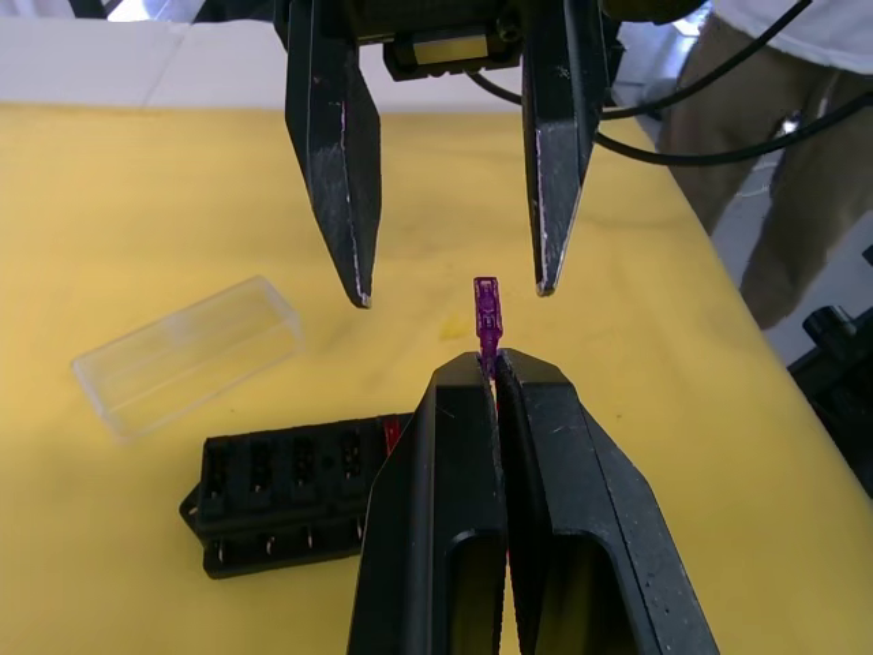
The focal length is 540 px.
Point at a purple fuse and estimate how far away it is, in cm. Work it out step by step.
Position in the image: (487, 310)
Edge pixels: (485, 278), (493, 380)
Apparent size = √((493 − 485)² + (380 − 278)²) = 102 px
True size ≈ 1.8 cm
Depth = focal length × true size ÷ apparent size = 540 × 1.8 ÷ 102 = 9.5 cm
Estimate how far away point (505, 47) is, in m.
0.135
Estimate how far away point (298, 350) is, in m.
0.258
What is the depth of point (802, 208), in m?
0.924
